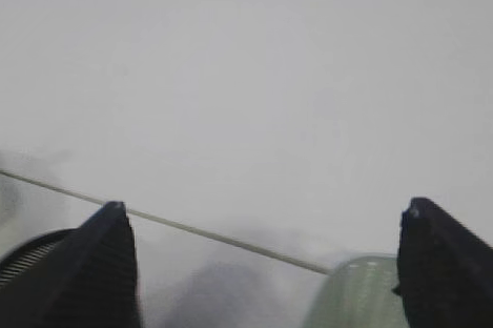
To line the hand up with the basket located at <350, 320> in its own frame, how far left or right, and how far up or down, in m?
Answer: The in-plane displacement from the gripper axis to the basket located at <350, 320> amounts to 0.059 m to the right and 0.193 m down.
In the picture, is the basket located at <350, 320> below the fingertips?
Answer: Yes.
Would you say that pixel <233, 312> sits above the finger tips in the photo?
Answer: No.
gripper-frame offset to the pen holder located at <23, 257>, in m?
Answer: The gripper should go 0.132 m to the left, 0.125 m down and 0.135 m forward.
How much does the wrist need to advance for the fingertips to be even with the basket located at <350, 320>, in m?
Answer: About 0.148 m.
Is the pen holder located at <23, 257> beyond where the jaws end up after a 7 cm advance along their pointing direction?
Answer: yes
